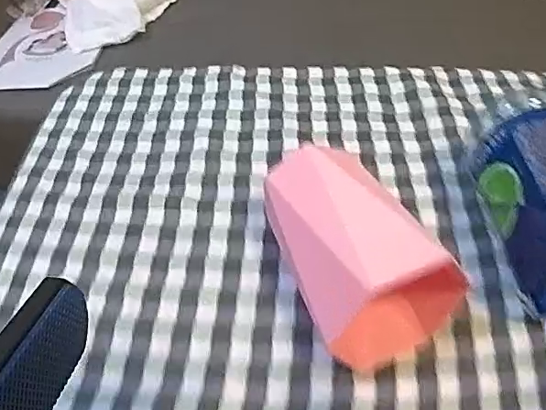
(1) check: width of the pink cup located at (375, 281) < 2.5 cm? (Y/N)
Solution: N
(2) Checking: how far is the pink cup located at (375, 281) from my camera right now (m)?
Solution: 0.203
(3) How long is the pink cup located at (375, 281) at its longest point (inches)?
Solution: 4.2
